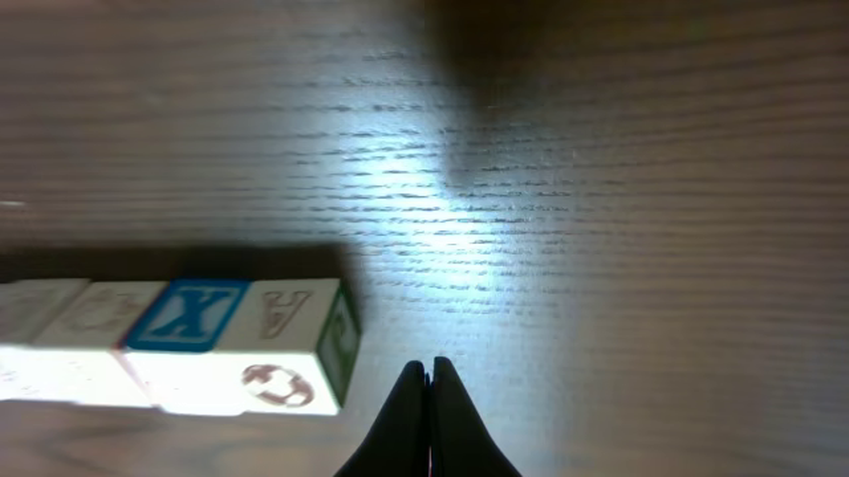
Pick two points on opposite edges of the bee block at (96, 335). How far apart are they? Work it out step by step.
True span ≈ 3.9 cm
Opposite edges: (87, 403), (104, 282)
Span in pixels = sqrt((104 - 87)^2 + (403 - 282)^2) = 122 px
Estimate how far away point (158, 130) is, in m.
0.11
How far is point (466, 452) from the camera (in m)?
0.06
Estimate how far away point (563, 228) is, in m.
0.12
